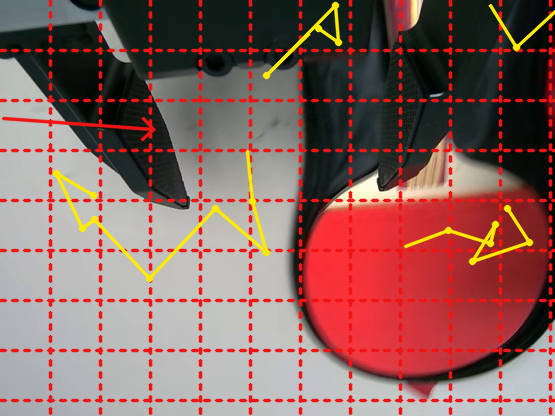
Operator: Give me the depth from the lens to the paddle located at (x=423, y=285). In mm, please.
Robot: 227 mm, roughly.
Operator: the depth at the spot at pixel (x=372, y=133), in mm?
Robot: 201 mm.
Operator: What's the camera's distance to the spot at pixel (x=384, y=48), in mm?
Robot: Close to 184 mm.
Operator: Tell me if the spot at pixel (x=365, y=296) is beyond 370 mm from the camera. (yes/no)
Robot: No.
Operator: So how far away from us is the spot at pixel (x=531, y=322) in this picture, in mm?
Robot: Looks like 230 mm.
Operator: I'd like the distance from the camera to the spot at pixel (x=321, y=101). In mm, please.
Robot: 200 mm or so.
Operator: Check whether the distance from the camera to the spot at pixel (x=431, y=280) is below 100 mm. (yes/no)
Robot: No.
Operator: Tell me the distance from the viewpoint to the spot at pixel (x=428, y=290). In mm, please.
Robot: About 228 mm.
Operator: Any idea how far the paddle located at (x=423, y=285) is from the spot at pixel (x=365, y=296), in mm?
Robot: 39 mm
